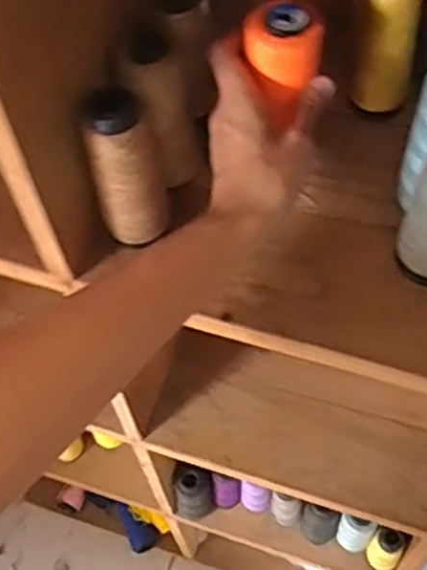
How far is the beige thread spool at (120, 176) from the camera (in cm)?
47.3
